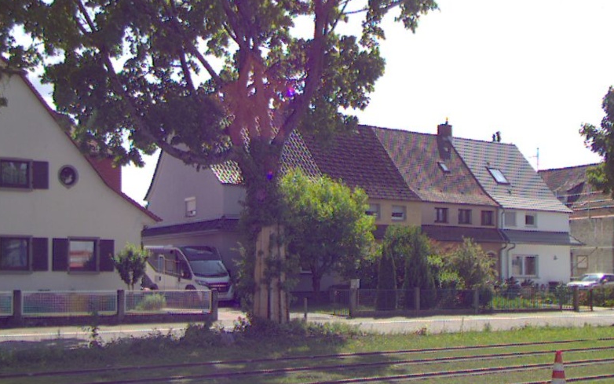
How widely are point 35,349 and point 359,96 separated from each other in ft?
34.9

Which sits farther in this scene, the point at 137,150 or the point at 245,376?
the point at 137,150

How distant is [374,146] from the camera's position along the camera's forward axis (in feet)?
155

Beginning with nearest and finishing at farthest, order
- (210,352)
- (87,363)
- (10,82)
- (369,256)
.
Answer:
(87,363) < (210,352) < (10,82) < (369,256)

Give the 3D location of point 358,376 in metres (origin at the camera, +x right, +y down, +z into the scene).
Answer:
(0.73, 2.56, 11.07)

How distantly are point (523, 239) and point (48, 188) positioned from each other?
1245 inches

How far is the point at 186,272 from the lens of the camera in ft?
112

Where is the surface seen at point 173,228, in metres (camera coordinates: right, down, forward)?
(-7.12, 1.83, 40.36)

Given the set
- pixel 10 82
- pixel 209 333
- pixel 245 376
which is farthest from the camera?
pixel 10 82

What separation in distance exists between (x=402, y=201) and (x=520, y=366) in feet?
105

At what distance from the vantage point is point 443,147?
2021 inches

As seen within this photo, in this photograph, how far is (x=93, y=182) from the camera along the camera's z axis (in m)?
29.5

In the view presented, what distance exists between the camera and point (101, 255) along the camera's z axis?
29.4 metres

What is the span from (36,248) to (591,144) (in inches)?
800

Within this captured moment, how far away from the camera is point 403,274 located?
31.1 m

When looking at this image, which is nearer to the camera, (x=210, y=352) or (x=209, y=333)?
(x=210, y=352)

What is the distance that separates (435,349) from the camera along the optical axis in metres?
15.2

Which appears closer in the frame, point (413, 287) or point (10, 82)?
point (10, 82)

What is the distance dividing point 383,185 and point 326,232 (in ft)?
31.8

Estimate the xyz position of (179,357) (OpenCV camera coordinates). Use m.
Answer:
(-2.17, 2.70, 12.82)

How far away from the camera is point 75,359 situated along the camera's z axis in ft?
41.3

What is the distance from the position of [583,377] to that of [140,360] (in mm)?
6843

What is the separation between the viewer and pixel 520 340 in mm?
17170
